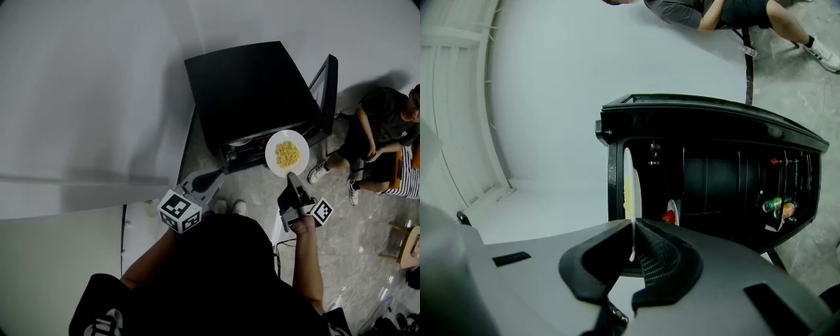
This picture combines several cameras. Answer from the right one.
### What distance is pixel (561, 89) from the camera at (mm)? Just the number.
713

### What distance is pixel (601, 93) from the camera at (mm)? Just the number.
711

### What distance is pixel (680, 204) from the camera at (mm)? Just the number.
301

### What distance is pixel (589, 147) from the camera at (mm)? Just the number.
895

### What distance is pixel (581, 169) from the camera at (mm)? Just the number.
995

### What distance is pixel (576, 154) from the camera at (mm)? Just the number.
938

